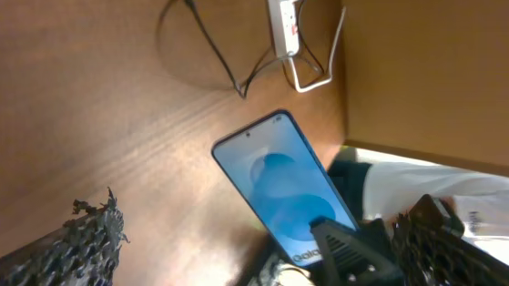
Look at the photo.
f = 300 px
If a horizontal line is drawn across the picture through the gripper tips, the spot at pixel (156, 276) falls below it.
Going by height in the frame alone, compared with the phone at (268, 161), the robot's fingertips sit lower.
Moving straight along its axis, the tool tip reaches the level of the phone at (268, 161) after 0.147 m.
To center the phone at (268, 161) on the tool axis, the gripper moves 0.004 m to the right and 0.073 m down.
